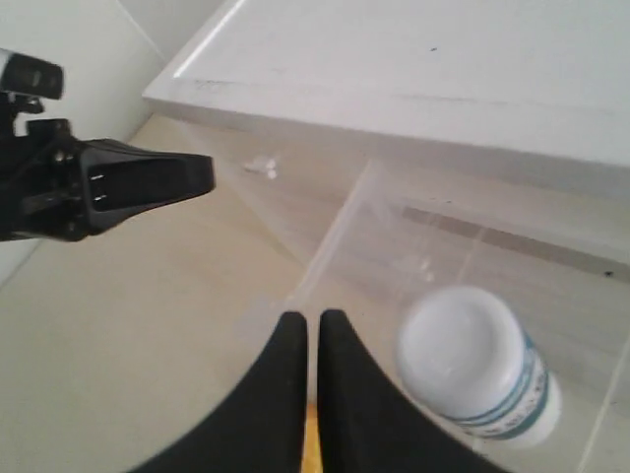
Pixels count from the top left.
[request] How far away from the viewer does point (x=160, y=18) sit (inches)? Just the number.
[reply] 31.4
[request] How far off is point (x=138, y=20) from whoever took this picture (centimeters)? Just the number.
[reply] 84.8
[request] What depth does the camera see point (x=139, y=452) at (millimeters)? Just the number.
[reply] 463
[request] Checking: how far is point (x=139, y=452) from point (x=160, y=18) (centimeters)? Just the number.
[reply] 64.6
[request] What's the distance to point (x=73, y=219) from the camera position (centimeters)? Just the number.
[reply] 28.4
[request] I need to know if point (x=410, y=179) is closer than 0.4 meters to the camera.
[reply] yes
